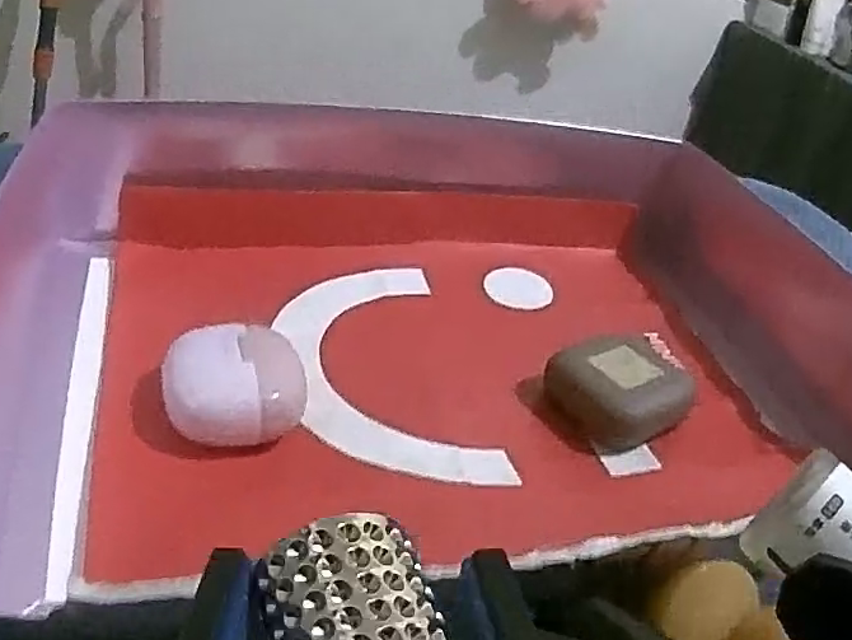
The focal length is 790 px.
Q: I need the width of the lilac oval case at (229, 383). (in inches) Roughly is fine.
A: Roughly 2 inches.
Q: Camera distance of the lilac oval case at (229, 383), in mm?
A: Roughly 239 millimeters.
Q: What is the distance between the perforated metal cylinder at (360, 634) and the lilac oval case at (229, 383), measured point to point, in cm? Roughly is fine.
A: Roughly 15 centimeters.
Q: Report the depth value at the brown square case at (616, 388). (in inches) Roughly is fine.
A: Roughly 11 inches.
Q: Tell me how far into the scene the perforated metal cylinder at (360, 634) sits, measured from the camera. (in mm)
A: Roughly 100 millimeters.
